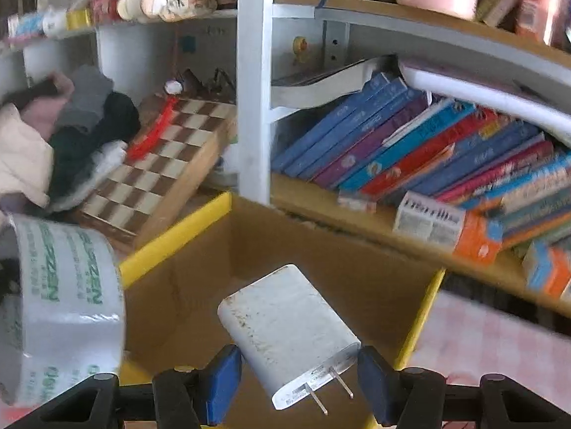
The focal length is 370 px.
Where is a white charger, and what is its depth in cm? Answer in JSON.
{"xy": [294, 341], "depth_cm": 13.6}
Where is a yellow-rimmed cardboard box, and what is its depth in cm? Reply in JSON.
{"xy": [176, 281], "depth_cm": 36.1}
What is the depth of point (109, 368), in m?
0.133
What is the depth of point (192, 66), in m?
0.772
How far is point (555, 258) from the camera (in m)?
0.405
